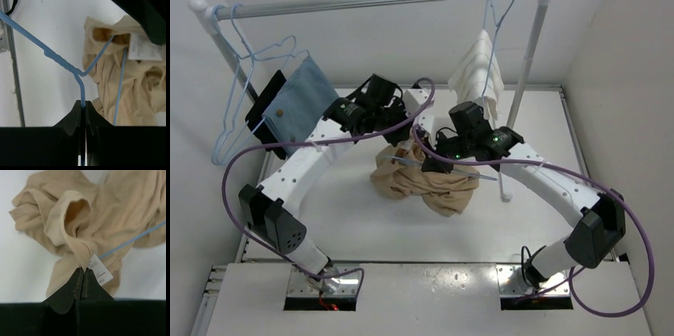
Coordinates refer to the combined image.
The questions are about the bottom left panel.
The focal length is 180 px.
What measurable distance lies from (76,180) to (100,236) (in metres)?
0.132

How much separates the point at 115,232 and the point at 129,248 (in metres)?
0.049

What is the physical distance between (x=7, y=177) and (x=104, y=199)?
223 millimetres

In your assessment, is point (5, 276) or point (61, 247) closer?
point (61, 247)

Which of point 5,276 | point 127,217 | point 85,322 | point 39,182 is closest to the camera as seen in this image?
point 85,322

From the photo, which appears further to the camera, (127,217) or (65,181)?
(65,181)

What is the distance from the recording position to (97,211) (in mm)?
363

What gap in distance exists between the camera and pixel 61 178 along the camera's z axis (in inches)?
15.01

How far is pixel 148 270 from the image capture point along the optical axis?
1.264ft

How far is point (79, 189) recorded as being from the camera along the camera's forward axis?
0.379 meters

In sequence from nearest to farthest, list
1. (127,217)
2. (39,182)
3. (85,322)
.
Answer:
1. (85,322)
2. (127,217)
3. (39,182)

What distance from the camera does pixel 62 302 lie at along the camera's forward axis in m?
0.079

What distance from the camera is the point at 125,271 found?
1.286ft

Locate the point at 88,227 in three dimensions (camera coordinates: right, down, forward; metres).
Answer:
(0.010, -0.051, 0.359)

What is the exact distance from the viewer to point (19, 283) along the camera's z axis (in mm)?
427

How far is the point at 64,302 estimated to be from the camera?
0.078 m

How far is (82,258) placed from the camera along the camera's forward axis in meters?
0.137

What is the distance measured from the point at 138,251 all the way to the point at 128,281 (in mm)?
70

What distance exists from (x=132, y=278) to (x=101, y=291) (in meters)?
0.318

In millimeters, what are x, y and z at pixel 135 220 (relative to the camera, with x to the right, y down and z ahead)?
(101, -63, 342)

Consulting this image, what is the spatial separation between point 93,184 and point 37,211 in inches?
5.22

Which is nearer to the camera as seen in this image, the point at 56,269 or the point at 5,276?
the point at 56,269

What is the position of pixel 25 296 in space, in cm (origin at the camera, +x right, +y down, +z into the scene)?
(-13.4, 10.3, 42.9)
